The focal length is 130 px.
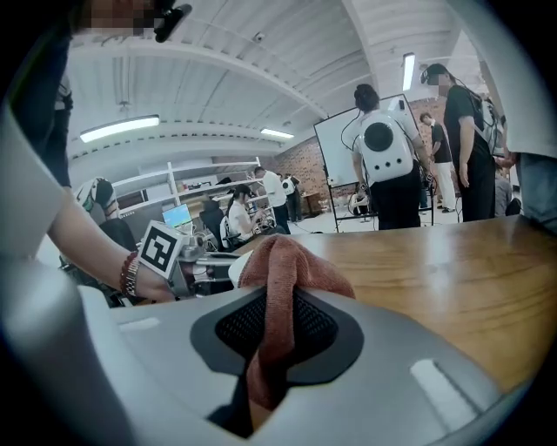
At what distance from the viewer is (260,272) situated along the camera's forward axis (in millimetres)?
103

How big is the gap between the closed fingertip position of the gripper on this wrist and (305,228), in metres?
2.971

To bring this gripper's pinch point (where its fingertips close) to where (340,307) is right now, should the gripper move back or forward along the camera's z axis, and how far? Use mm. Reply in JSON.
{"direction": "back", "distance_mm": 41}

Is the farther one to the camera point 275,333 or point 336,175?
point 336,175

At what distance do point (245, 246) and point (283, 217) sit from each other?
1606 mm

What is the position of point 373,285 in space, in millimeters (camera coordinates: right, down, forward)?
(146, 101, 168)

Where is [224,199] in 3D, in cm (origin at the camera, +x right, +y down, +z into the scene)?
(-102.0, -39.3, 226.0)

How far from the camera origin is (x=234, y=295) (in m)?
0.079

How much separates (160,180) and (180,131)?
3.619 ft

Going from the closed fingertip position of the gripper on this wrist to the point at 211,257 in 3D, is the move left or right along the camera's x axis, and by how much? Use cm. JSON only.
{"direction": "left", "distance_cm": 11.5}

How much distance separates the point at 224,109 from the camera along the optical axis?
6.399ft

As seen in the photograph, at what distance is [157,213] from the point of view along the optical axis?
1309mm

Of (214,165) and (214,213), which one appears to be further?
(214,165)

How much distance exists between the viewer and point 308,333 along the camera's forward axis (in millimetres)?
75

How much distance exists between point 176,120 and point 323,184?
378.9 centimetres

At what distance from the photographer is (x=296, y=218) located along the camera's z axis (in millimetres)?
3650

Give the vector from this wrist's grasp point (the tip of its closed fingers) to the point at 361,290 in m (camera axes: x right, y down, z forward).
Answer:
(0.131, 0.054, 0.062)

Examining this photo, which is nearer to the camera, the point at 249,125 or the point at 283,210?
the point at 283,210

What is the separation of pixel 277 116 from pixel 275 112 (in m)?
0.151

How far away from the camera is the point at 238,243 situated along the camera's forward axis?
154.0 centimetres

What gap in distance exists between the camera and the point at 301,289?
94mm

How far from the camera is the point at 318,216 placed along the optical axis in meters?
3.672

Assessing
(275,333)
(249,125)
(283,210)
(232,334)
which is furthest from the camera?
(249,125)

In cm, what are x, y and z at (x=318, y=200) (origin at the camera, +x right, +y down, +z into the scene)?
(111.4, -59.2, 379.0)

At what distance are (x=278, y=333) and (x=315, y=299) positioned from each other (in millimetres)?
42

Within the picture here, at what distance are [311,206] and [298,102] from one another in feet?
8.899

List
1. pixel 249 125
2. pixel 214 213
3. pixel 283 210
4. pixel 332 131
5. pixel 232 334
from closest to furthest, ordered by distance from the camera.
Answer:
pixel 232 334 → pixel 332 131 → pixel 214 213 → pixel 283 210 → pixel 249 125
